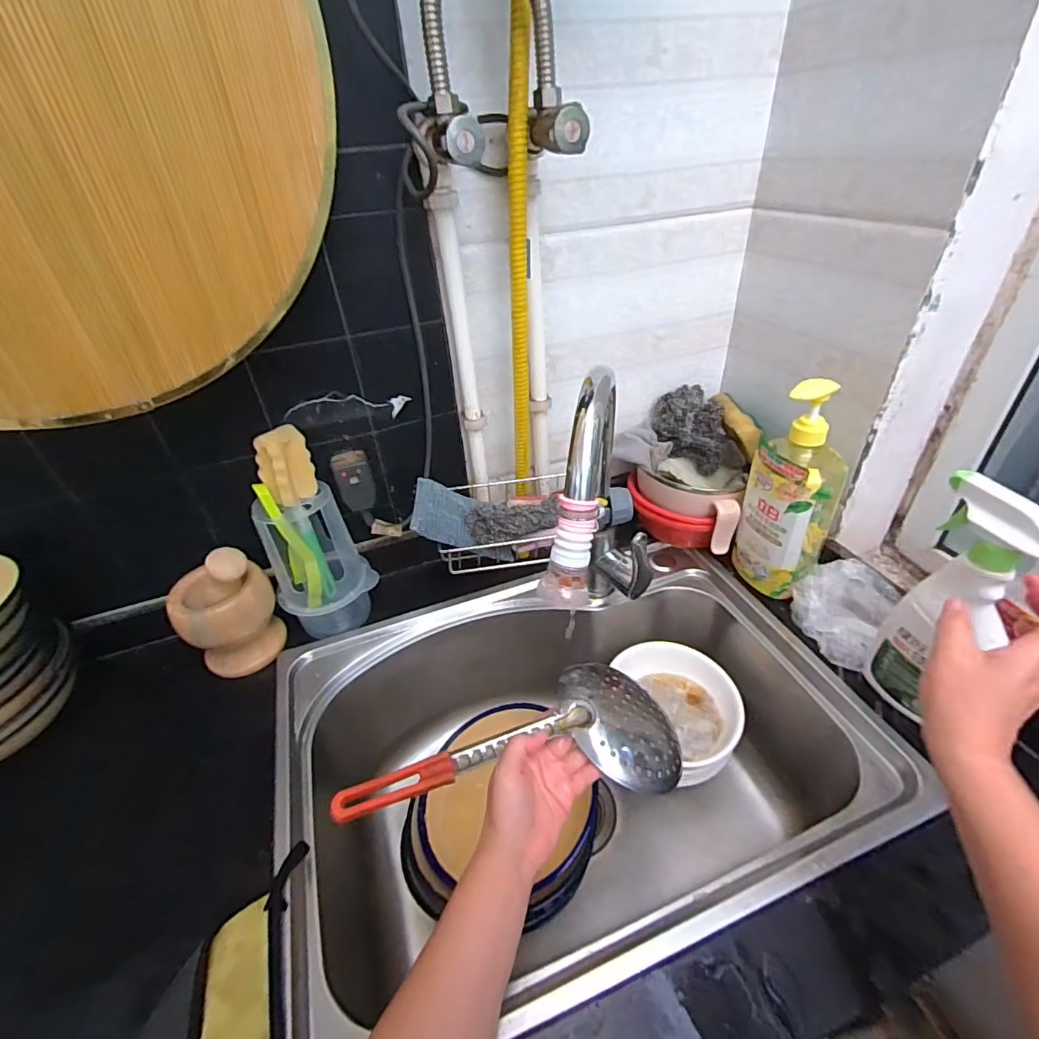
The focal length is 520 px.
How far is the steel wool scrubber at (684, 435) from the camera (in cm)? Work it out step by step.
Edge pixels: (698, 385), (698, 473)
Real size ≈ 12.6 cm
Apparent size = 473 - 385 = 88 px
Distance = focal length * real size / apparent size = 520 * 12.6 / 88 = 74.5 cm
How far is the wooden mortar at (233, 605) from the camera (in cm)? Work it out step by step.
Edge pixels: (193, 569), (274, 661)
Real size ≈ 14.2 cm
Apparent size = sqrt((274 - 193)^2 + (661 - 569)^2) = 123 px
Distance = focal length * real size / apparent size = 520 * 14.2 / 123 = 60.0 cm
